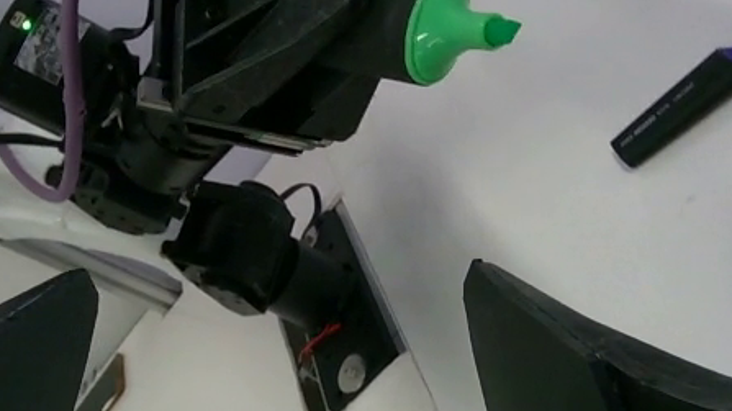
Prompt: From the jaws, how far left or right is the purple-tipped marker located at (726, 71)?
A: 0.226 m to the right B: 0.226 m to the left
Response: A

Prompt: From the jaws, how far left or right is the green cap located at (446, 30)?
A: 0.039 m to the left B: 0.039 m to the right
Response: B

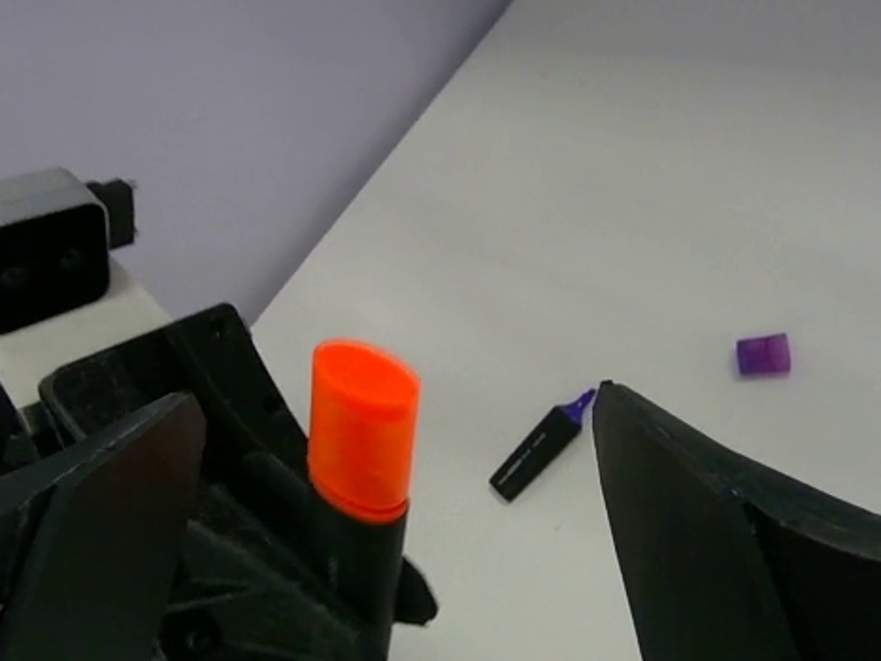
Prompt: From the jaws, how far left or right is the purple cap located at (761, 354)?
A: 0.221 m to the right B: 0.221 m to the left
Response: A

Prompt: From the jaws, how far left or right is the orange cap located at (366, 391)?
Response: 0.006 m to the left

